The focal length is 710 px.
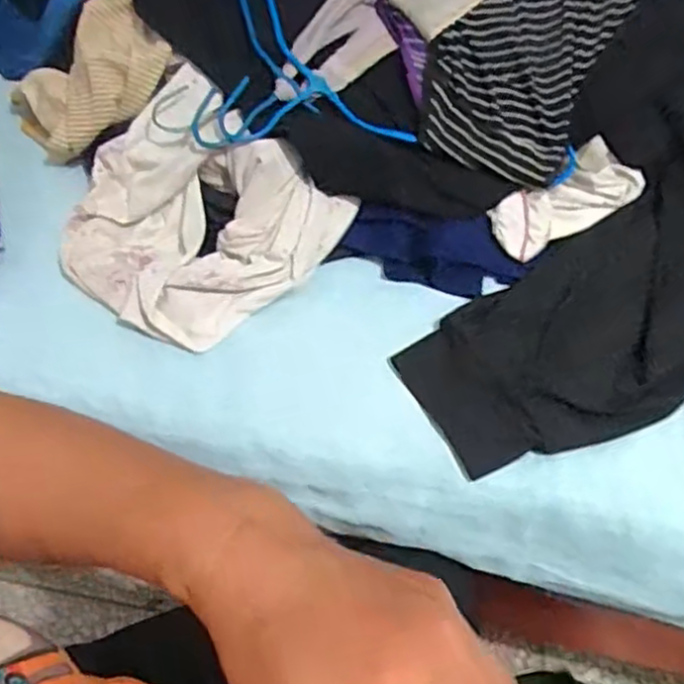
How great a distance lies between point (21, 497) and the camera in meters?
0.30

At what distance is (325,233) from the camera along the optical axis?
0.58 metres

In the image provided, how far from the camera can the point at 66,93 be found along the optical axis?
65.0 centimetres

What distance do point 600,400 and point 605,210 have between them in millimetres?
187

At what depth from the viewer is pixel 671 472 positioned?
494 millimetres

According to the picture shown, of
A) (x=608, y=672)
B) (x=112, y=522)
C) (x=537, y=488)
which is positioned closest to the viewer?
(x=112, y=522)

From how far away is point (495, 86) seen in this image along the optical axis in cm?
62.0

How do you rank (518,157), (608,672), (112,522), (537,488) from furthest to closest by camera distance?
(608,672), (518,157), (537,488), (112,522)

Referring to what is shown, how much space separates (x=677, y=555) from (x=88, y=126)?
59.0 cm

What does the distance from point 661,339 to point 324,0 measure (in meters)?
0.40

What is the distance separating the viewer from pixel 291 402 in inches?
20.98

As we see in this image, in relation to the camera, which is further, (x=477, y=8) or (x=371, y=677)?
(x=477, y=8)

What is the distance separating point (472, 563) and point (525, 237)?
26.4cm

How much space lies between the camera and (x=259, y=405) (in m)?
0.54

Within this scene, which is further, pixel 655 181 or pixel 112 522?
pixel 655 181

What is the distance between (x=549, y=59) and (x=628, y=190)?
0.436 feet

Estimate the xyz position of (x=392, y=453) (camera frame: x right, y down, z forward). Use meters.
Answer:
(0.035, 0.080, 0.503)

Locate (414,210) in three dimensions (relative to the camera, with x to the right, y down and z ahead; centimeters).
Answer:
(5.9, -10.8, 59.4)

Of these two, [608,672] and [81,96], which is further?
[608,672]

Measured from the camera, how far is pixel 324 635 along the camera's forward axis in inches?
9.16

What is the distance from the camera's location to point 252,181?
22.61 inches

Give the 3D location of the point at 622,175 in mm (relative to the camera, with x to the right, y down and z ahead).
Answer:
(237, -141, 622)

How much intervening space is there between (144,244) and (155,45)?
0.18 meters
